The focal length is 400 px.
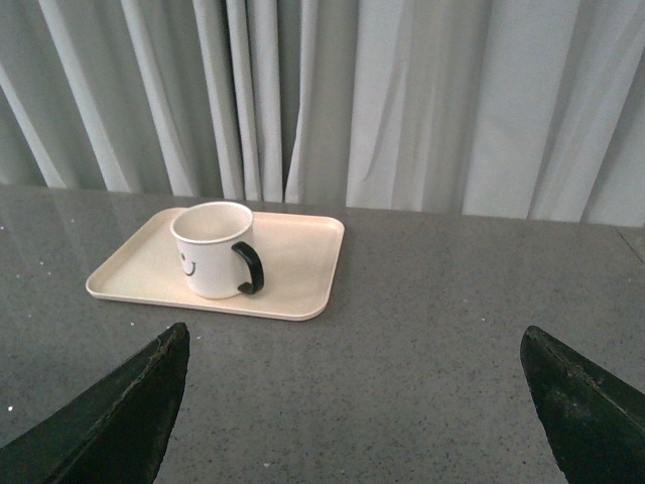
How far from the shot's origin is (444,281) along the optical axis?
50.7cm

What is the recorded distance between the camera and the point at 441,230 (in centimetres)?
61.9

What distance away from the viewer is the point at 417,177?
24.94 inches

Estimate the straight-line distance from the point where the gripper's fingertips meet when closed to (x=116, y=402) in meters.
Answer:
0.054

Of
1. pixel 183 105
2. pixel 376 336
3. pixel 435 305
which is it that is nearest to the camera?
pixel 376 336

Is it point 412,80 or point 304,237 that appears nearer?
point 412,80

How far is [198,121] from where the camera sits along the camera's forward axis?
0.679 meters

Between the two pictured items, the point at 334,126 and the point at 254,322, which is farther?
the point at 334,126

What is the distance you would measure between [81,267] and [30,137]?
344 millimetres

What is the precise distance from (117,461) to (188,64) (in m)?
0.667

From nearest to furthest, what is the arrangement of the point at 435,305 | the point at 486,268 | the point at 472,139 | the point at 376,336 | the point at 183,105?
the point at 376,336
the point at 435,305
the point at 486,268
the point at 472,139
the point at 183,105

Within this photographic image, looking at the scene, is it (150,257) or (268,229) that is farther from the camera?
(268,229)

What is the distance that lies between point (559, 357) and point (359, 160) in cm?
56.4

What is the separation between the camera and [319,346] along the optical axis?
41.9 cm

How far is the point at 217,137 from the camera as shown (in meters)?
0.655

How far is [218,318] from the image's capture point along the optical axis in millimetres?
457

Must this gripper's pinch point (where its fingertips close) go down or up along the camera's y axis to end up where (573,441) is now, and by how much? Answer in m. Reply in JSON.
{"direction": "down", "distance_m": 0.017}

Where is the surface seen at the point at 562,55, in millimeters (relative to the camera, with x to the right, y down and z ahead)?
(291, -232, 482)

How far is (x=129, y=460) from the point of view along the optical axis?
0.244ft

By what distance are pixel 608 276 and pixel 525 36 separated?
1.048 feet

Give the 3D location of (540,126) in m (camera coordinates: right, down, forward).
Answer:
(0.294, -0.163, 0.538)

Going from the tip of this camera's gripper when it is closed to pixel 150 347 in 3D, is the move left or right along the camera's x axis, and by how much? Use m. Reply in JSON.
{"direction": "left", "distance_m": 0.045}

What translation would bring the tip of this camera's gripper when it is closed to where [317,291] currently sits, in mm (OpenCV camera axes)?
(-14, 33, 392)

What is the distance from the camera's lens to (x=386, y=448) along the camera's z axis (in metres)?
0.325

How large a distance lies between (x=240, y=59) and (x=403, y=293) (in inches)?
15.80

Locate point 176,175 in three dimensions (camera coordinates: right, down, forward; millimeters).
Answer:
(-261, -127, 717)

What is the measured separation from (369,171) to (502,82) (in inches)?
8.63
